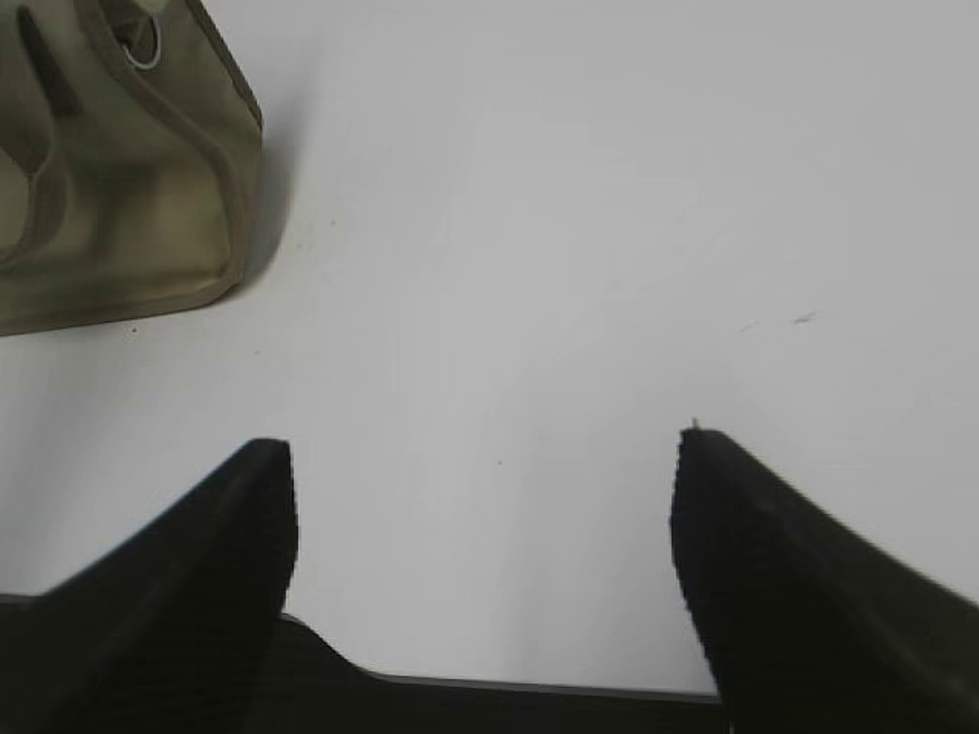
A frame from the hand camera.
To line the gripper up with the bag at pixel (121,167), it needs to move 7.2 inches to the left.
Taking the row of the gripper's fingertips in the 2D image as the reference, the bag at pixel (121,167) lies above it.
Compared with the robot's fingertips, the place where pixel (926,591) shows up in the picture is lower.
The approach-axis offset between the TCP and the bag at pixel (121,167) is 11.9 inches.
